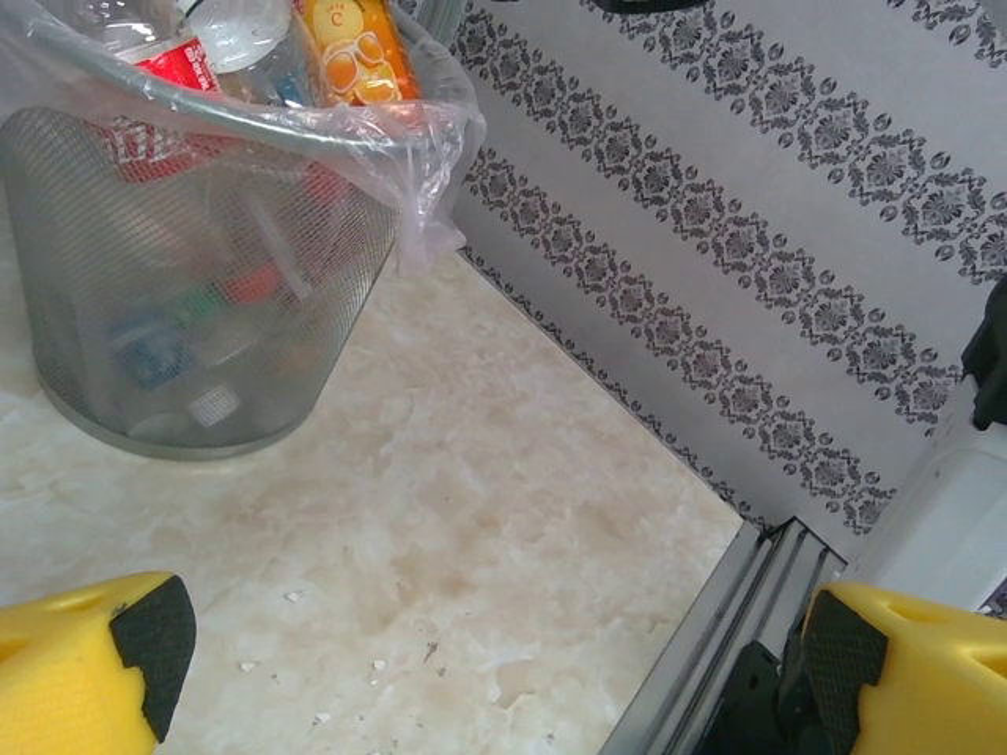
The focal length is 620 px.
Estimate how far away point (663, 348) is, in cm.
75.5
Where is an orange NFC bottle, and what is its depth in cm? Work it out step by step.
Location: (354, 32)
Endpoints: (323, 62), (396, 35)
Size in pixels = √((396 − 323)² + (62 − 35)²) = 78 px
Physical size ≈ 4.4 cm
Depth = focal length × physical size ÷ size in pixels = 620 × 4.4 ÷ 78 = 35.0 cm
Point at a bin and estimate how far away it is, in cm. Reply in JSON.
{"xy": [197, 294], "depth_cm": 32.9}
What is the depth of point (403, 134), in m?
0.284
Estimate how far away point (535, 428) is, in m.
0.632
